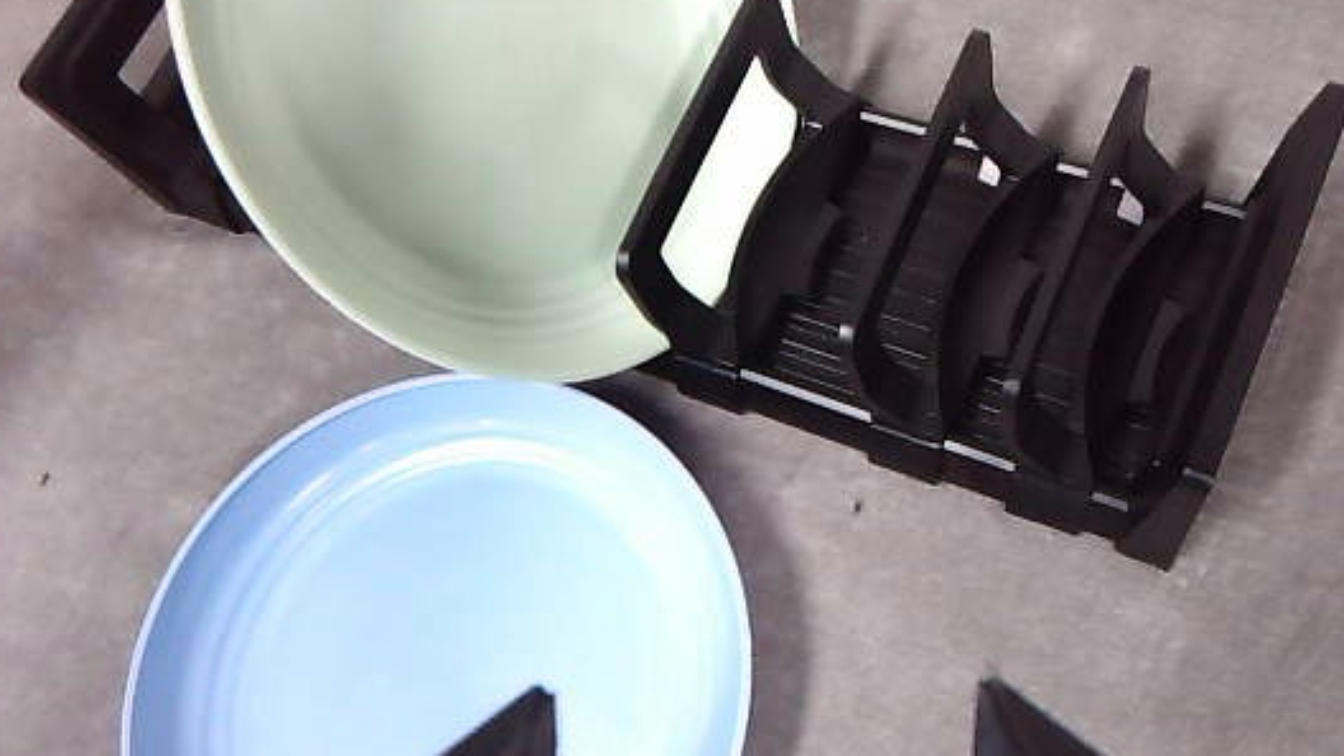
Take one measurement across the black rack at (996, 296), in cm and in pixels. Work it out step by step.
Physical size ~ 16.8 cm
Edges: (684, 118), (1267, 332)
Size in the image = sqrt((1267 - 684)**2 + (332 - 118)**2) = 621 px
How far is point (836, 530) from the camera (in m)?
0.369
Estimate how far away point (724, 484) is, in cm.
38.1
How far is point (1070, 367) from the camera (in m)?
0.352
